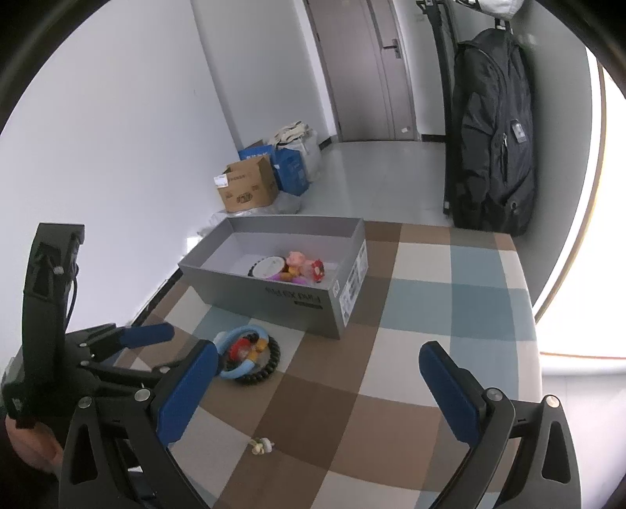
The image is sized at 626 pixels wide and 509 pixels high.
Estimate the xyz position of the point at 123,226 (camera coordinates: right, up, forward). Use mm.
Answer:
(-807, 188, 739)

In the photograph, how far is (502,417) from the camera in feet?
0.159

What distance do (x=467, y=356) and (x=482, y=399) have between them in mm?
117

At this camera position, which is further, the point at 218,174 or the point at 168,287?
the point at 218,174

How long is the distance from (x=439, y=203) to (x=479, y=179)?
0.846 m

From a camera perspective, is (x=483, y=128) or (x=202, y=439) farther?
(x=483, y=128)

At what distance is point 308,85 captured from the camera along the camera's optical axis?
175.8cm

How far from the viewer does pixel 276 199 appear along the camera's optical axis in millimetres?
1189

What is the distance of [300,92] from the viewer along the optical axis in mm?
1676

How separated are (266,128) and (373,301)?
1.639 meters

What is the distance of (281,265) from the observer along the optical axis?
0.272 m

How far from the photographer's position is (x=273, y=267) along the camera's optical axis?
27.4 cm

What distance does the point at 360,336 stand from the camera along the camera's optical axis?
19.8cm

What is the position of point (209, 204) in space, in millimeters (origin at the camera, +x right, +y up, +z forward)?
(-576, 351, 1131)

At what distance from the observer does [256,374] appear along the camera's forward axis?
179 millimetres

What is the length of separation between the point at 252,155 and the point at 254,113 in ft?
1.278

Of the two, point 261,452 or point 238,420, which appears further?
point 238,420
